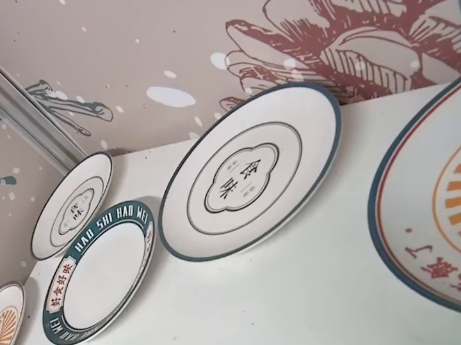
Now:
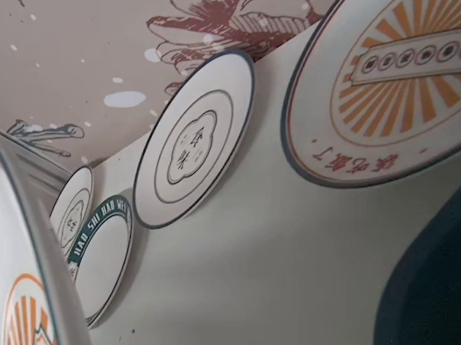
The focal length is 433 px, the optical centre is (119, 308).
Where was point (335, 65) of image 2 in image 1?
[447, 148]
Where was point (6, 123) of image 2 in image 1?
[27, 80]
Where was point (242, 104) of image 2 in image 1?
[317, 151]
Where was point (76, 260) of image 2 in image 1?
[75, 256]
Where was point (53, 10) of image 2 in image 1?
out of view
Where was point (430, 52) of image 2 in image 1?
out of view
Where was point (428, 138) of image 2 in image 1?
out of view
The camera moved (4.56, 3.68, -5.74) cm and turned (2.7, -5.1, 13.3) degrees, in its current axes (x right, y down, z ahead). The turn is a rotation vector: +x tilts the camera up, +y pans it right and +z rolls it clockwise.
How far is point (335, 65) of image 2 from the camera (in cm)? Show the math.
Same point in image 1: (447, 148)
Lens distortion: small, but non-square pixels can throw off triangulation
Estimated depth ≈ 31.3 cm
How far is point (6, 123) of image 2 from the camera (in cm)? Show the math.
Same point in image 1: (27, 80)
Lens distortion: small, but non-square pixels can throw off triangulation
Estimated depth ≈ 70.8 cm
